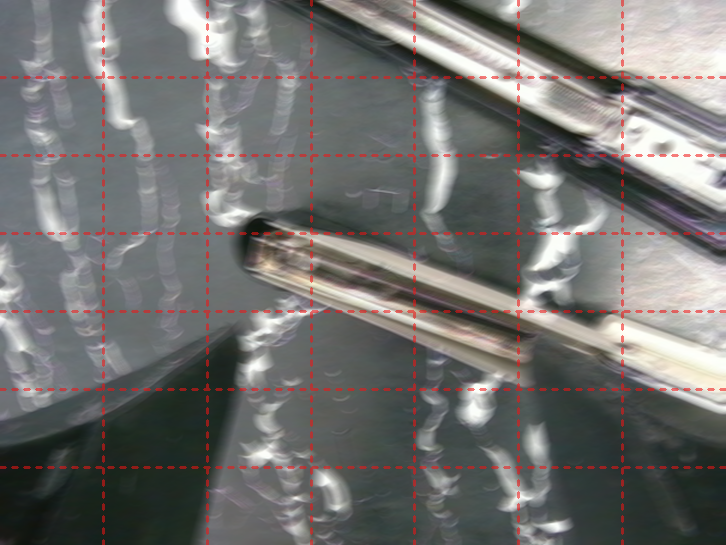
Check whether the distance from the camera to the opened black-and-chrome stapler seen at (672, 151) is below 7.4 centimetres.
No
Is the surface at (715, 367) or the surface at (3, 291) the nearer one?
The surface at (715, 367)
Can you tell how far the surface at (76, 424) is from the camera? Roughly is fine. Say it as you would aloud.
Eight centimetres
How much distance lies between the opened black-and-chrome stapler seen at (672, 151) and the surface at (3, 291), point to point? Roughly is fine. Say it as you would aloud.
Thirty-two centimetres
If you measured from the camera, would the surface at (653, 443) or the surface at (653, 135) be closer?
The surface at (653, 443)
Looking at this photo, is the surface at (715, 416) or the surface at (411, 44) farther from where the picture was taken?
The surface at (411, 44)
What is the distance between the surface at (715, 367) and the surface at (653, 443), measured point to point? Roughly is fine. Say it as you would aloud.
Eleven centimetres
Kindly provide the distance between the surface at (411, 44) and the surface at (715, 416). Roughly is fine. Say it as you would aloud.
Thirteen centimetres
